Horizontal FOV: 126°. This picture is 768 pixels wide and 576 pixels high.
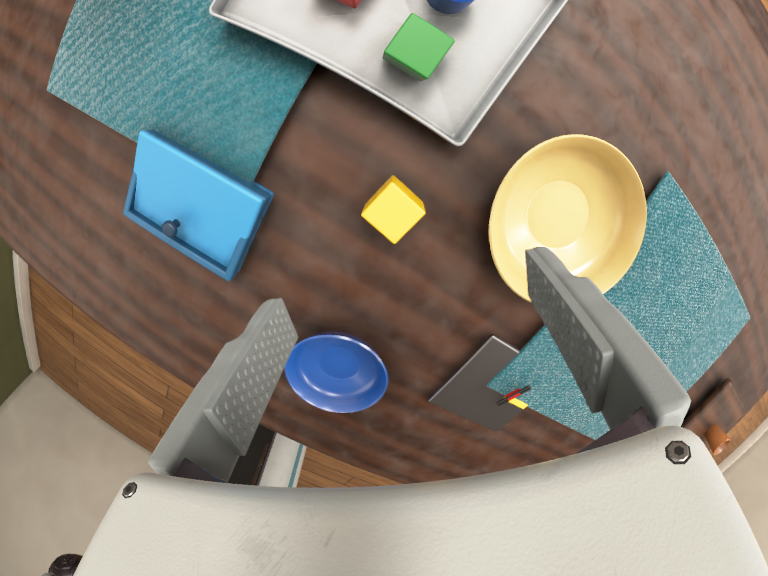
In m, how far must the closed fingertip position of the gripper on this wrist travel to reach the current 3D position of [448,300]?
0.264

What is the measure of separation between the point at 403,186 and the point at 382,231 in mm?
50

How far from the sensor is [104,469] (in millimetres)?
1668

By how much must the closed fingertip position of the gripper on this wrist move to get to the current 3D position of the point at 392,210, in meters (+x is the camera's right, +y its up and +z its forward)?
(-0.001, 0.074, 0.166)

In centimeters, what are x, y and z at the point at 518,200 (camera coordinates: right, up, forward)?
(13.7, 8.9, 33.0)

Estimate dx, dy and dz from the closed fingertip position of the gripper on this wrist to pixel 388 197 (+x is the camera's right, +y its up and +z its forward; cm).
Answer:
(-0.4, 8.5, 16.1)

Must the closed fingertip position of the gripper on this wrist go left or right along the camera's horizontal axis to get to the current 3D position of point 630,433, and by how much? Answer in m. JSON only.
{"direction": "right", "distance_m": 0.040}

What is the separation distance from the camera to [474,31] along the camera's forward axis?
0.257 m

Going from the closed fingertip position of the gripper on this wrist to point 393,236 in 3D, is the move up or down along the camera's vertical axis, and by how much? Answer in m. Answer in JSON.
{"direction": "up", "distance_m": 0.052}

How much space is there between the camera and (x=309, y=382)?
45.2cm

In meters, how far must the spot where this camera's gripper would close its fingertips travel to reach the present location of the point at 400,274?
0.244

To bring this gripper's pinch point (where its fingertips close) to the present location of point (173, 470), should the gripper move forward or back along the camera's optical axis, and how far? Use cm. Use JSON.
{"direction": "back", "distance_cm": 7.6}

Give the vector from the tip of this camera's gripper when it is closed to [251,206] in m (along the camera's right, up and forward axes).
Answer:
(-0.138, 0.084, 0.174)

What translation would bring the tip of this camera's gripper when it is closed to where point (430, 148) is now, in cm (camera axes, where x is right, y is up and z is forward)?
(3.8, 14.1, 17.8)

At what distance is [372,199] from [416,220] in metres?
0.048

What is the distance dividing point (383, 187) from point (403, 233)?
4.8 cm

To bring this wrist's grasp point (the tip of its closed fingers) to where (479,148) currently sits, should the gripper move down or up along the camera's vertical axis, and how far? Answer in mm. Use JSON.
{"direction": "up", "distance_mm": 143}

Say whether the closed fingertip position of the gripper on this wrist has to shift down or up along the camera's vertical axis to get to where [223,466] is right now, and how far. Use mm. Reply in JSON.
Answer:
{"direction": "down", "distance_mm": 51}

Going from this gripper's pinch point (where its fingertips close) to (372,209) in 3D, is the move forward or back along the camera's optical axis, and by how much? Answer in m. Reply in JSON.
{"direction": "forward", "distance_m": 0.167}

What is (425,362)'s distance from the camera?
0.445 meters
